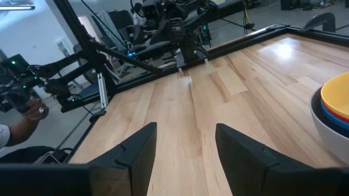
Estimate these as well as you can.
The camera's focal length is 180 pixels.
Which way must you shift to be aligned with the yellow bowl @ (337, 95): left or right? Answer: right
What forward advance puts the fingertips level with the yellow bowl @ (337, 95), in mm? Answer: 119
